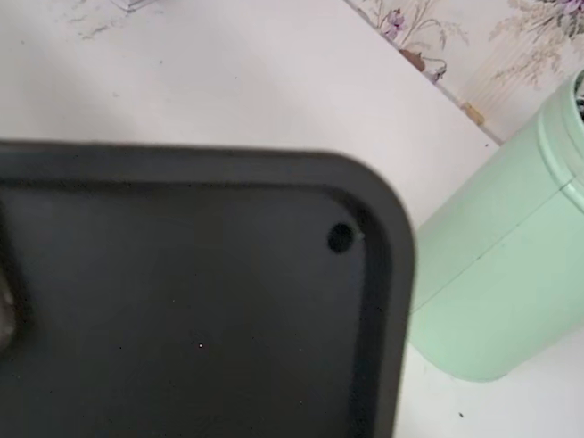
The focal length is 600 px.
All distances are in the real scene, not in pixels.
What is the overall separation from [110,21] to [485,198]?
295mm

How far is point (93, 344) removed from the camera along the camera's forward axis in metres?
0.08

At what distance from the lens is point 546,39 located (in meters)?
0.59

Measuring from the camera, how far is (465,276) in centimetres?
36.7

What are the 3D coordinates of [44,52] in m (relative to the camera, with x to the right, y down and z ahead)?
(-0.177, -0.110, 0.412)

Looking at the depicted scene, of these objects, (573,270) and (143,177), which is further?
(573,270)

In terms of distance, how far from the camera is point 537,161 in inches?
13.05

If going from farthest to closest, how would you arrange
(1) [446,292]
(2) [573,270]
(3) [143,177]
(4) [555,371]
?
1. (4) [555,371]
2. (1) [446,292]
3. (2) [573,270]
4. (3) [143,177]

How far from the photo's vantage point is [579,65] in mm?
585

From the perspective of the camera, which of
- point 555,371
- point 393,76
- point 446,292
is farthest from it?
point 393,76

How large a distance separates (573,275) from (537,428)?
13.1 centimetres

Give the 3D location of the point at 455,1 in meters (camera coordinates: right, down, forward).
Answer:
(0.140, -0.181, 0.618)

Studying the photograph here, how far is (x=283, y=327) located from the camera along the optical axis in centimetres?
9.5

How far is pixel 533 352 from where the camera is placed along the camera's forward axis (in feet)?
1.29

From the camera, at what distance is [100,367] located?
0.271ft

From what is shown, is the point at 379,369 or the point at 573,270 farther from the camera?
the point at 573,270

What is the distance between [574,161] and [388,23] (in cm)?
37.8

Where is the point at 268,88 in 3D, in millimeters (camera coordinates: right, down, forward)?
(-23, -94, 498)

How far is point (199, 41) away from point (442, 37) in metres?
0.26

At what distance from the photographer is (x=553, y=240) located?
329mm

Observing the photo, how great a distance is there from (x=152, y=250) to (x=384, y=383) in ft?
0.14

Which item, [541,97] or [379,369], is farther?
[541,97]
